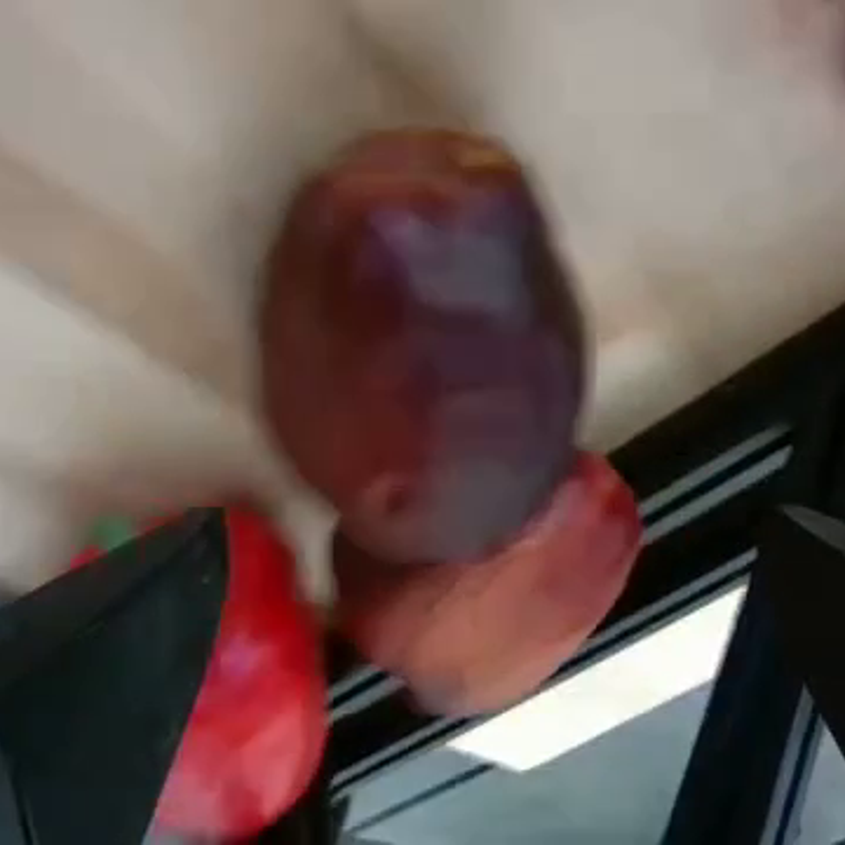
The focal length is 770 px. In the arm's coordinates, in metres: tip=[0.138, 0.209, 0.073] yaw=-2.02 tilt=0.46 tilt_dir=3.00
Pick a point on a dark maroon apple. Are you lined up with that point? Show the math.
Dark maroon apple: pixel (416, 313)
Going straight down, the gripper lands at: (484, 434)
Error right in the picture ≈ -0.009 m
Error up in the picture ≈ 0.017 m
Picture right, in the arm's axes = (cos(yaw), sin(yaw)) = (cos(-2.02), sin(-2.02)) = (-0.434, -0.901)
Picture up, in the arm's axes = (-sin(yaw), cos(yaw)) = (0.901, -0.434)
Move = error right × picture right + error up × picture up = -0.009 × (-0.434, -0.901) + 0.017 × (0.901, -0.434) = (0.019, 0.001) m
New position = tip + move = (0.138, 0.209) + (0.019, 0.001) = (0.157, 0.210) m
Distance to move = √(0.019² + 0.001²) = 0.019 m
Lined up (within 0.02 m)? 0.019 < 0.02, so yes
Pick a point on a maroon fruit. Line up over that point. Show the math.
Maroon fruit: pixel (475, 625)
Going straight down, the gripper lands at: (484, 434)
Error right in the picture ≈ 0.000 m
Error up in the picture ≈ -0.063 m
Picture right, in the arm's axes = (cos(yaw), sin(yaw)) = (cos(-2.02), sin(-2.02)) = (-0.434, -0.901)
Picture up, in the arm's axes = (-sin(yaw), cos(yaw)) = (0.901, -0.434)
Move = error right × picture right + error up × picture up = 0.000 × (-0.434, -0.901) + (-0.063) × (0.901, -0.434) = (-0.057, 0.027) m
New position = tip + move = (0.138, 0.209) + (-0.057, 0.027) = (0.081, 0.236) m
Distance to move = √((-0.057)² + 0.027²) = 0.063 m
Lined up to begin with (within 0.02 m)? 0.063 ≥ 0.02, so no
